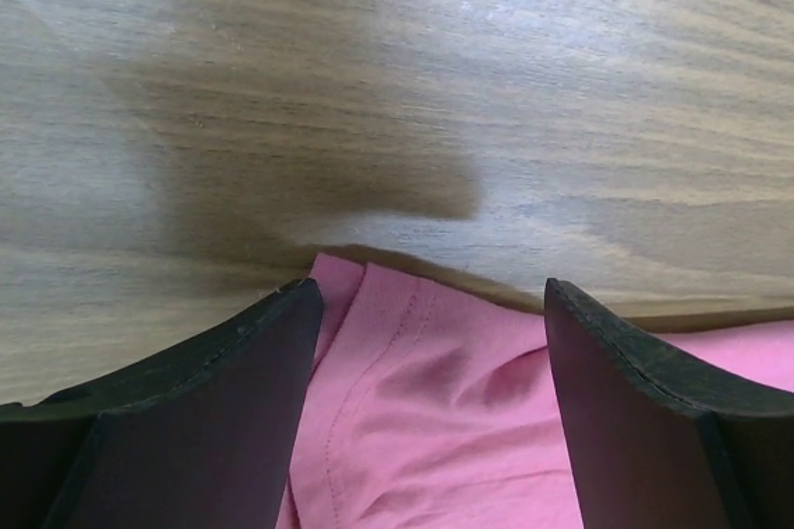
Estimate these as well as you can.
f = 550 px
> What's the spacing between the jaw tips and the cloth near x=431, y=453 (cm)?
Around 8.2cm
